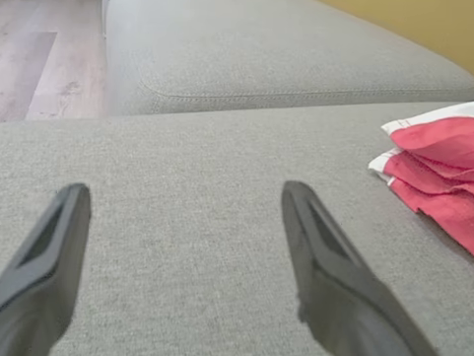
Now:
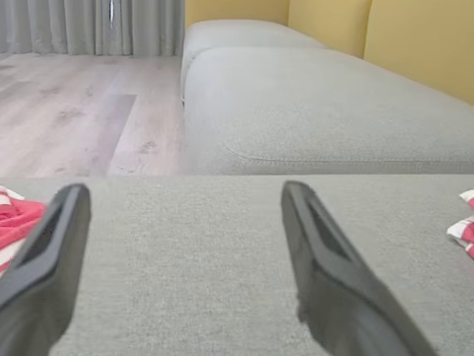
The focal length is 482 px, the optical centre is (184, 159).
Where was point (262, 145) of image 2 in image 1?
[182, 80]
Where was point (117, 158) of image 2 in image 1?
[37, 101]
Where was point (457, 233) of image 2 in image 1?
[379, 167]
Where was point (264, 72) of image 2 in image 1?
[186, 2]
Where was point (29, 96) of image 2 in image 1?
out of view
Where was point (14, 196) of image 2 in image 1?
out of view
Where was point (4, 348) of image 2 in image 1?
on the gripper
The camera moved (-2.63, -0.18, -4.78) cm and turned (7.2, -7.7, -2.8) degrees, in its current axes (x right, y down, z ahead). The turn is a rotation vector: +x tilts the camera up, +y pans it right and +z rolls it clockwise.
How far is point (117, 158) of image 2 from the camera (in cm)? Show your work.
Match in image 1: (37, 101)
Lens distortion: small
Corrected for the turn = (37, 101) rotated by (-7.2, 7.7, 2.8) degrees = (108, 157)
Shift in x = 108 − 117 = -9 px, too small to triangulate
Depth ≈ 165.3 cm
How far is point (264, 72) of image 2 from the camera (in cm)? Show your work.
Match in image 1: (186, 2)
Lens distortion: small
Corrected for the turn = (186, 2) rotated by (-7.2, 7.7, 2.8) degrees = (256, 67)
Shift in x = 256 − 264 = -8 px, too small to triangulate
Depth ≈ 113.9 cm
